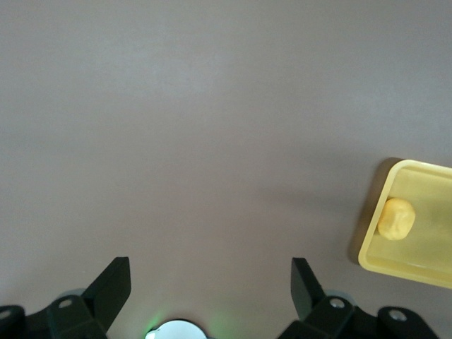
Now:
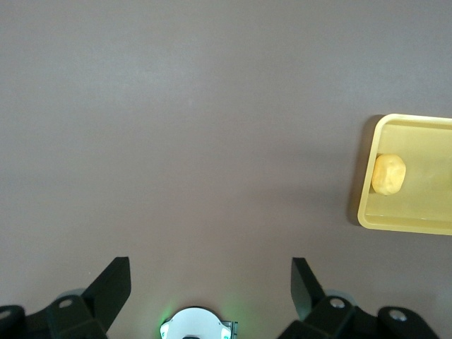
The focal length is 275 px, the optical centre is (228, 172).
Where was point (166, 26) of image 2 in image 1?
[191, 40]
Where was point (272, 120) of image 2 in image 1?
[286, 148]
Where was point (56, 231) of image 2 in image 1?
[56, 226]
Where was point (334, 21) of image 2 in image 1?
[363, 57]
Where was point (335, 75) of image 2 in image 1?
[356, 112]
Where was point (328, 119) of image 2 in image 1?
[342, 155]
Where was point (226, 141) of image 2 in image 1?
[235, 163]
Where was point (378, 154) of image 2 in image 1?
[389, 197]
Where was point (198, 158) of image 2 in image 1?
[205, 176]
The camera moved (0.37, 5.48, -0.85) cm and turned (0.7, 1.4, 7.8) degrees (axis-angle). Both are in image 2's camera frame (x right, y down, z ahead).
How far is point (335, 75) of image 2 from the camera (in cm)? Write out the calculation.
Match in image 1: (356, 112)
Lens distortion: small
Corrected for the turn = (356, 112) rotated by (-0.7, -1.4, -7.8) degrees = (339, 100)
Parallax in y = 100 - 75 = 25 px
Pixels from centre = 100 - 172 = -72 px
Depth = (focal length · move down - pixels from centre · move ahead) / parallax = (275 · 5.48 - (-72) · (-0.85)) / 25 = (1507 - 61.2) / 25 = 1445.8 / 25 = 57.8 cm
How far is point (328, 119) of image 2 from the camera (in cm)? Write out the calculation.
Match in image 1: (342, 155)
Lens distortion: small
Corrected for the turn = (342, 155) rotated by (-0.7, -1.4, -7.8) degrees = (331, 144)
Parallax in y = 144 - 119 = 25 px
Pixels from centre = 144 - 172 = -28 px
Depth = (focal length · move down - pixels from centre · move ahead) / parallax = (275 · 5.48 - (-28) · (-0.85)) / 25 = (1507 - 23.8) / 25 = 1483.2 / 25 = 59.3 cm
